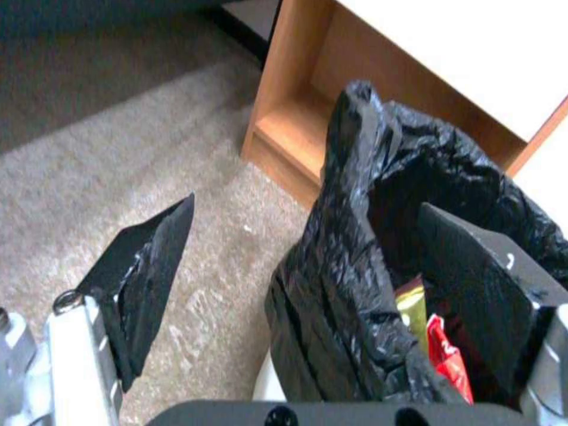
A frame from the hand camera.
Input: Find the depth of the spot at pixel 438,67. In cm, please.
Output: 39.4
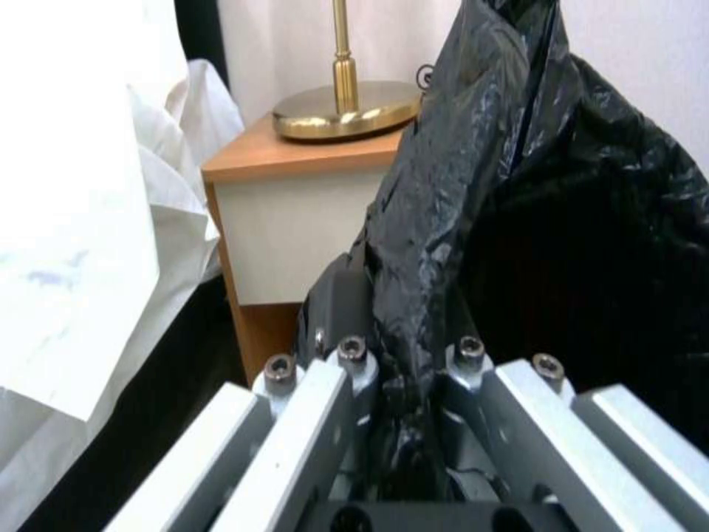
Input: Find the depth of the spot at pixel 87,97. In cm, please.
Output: 23.4
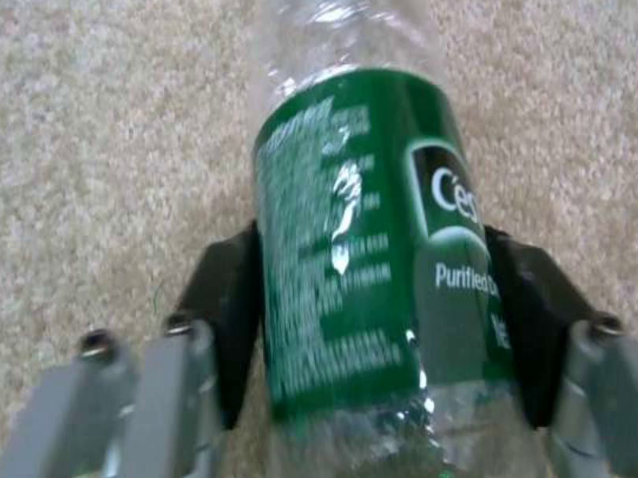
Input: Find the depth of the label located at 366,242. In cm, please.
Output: 8.8
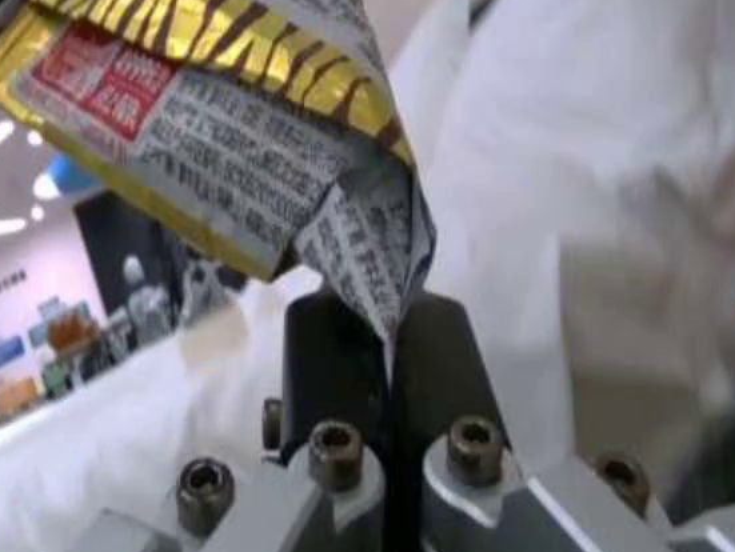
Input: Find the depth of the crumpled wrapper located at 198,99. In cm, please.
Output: 12.1
